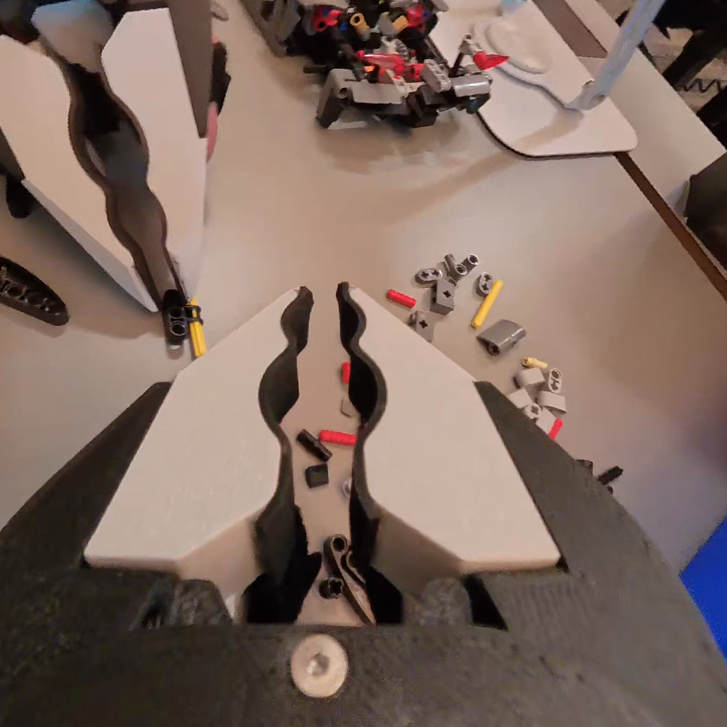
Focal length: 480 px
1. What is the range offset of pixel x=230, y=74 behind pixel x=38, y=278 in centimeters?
8.9 cm.
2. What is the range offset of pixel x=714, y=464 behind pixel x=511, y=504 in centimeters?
21.3 cm.
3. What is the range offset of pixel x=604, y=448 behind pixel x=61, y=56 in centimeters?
10.3 cm.
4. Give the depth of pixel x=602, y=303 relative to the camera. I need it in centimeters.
31.2 cm.
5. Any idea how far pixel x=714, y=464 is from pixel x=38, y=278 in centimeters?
35.4 cm.
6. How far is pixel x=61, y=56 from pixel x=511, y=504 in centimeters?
20.6 cm.
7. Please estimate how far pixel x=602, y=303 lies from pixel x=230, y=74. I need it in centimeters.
26.8 cm.
